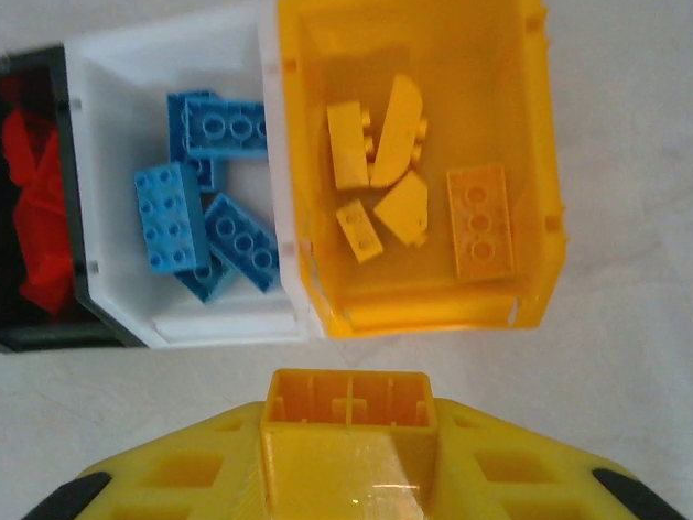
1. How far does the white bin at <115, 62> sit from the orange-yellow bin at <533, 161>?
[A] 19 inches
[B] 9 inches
[B]
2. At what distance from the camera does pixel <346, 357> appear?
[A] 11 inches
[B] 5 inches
[A]
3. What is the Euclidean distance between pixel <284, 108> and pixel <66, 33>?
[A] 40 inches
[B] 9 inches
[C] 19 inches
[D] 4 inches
[B]
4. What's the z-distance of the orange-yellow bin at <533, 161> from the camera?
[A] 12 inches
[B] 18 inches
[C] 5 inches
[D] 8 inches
[D]
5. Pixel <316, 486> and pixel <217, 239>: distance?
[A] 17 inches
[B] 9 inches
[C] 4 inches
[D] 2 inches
[B]
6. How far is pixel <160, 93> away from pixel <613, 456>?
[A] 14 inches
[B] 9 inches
[A]
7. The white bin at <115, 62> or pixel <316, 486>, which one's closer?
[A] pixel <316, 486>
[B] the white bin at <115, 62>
[A]
